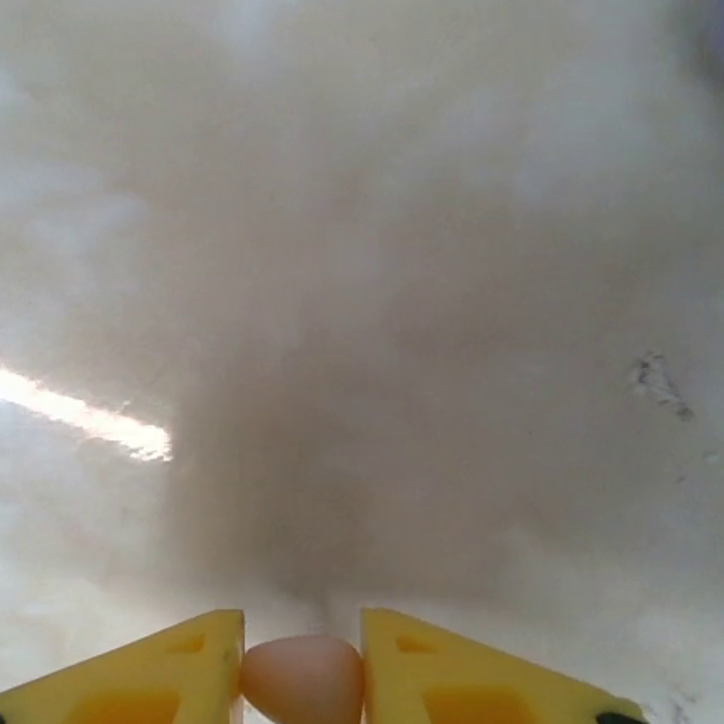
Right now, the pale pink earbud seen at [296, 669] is 0.2 inches from the gripper tips.
